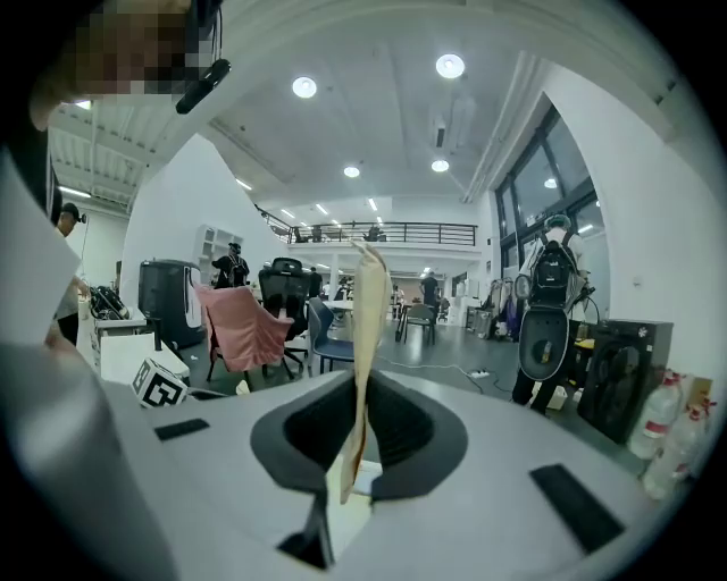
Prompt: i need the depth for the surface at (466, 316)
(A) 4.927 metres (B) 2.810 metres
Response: (A) 4.927 metres

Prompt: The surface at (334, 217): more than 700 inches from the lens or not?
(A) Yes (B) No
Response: (B) No

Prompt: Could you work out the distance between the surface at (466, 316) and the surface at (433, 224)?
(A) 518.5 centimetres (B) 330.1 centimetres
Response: (B) 330.1 centimetres

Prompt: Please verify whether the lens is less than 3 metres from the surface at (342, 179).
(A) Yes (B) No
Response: (B) No

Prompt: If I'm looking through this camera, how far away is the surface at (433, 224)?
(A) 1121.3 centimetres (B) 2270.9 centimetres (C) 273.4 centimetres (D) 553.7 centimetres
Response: (D) 553.7 centimetres

